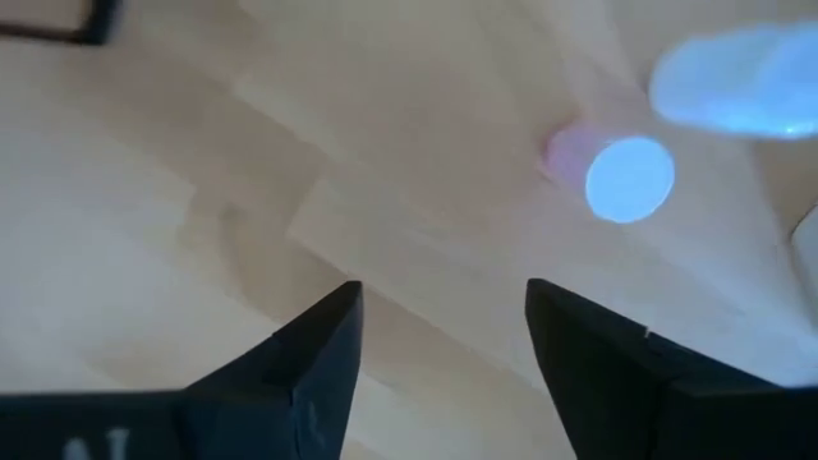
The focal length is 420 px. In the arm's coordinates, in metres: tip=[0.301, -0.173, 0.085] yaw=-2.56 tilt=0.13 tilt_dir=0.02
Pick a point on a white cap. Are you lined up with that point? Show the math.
White cap: pixel (629, 179)
Going straight down, the gripper lands at: (452, 208)
Gap right in the picture ≈ 0.055 m
Gap up in the picture ≈ 0.026 m
Picture right, in the arm's axes = (cos(yaw), sin(yaw)) = (cos(-2.56), sin(-2.56)) = (-0.836, -0.549)
Picture up, in the arm's axes = (-sin(yaw), cos(yaw)) = (0.549, -0.836)
Move = gap right * picture right + gap up * picture up = 0.055 * (-0.836, -0.549) + 0.026 * (0.549, -0.836) = (-0.032, -0.052) m
New position = tip + move = (0.301, -0.173) + (-0.032, -0.052) = (0.269, -0.225) m
Length of the move = sqrt((-0.032)^2 + (-0.052)^2) = 0.061 m
Lined up (within 0.02 m)? 0.061 >= 0.02, so no
